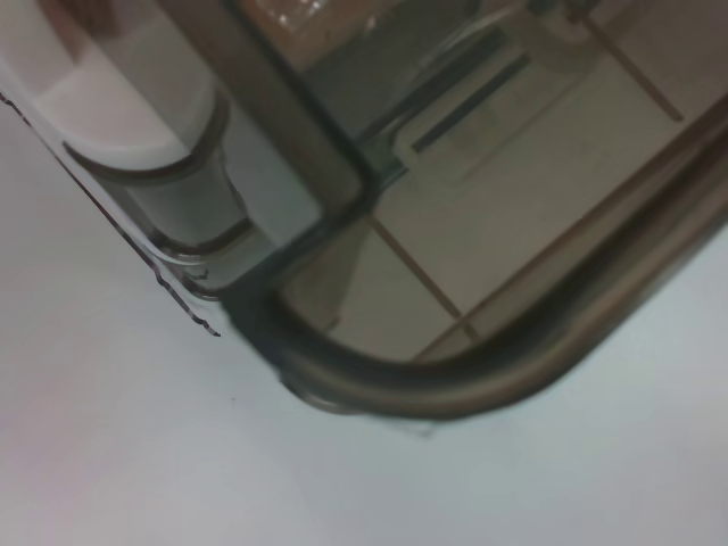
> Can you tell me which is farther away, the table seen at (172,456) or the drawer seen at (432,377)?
table
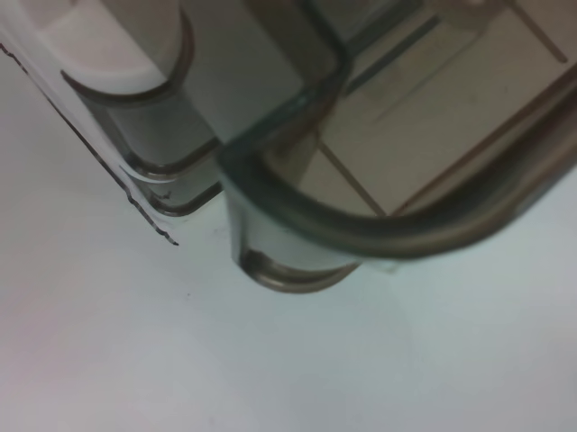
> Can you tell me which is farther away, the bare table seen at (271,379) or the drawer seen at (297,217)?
bare table
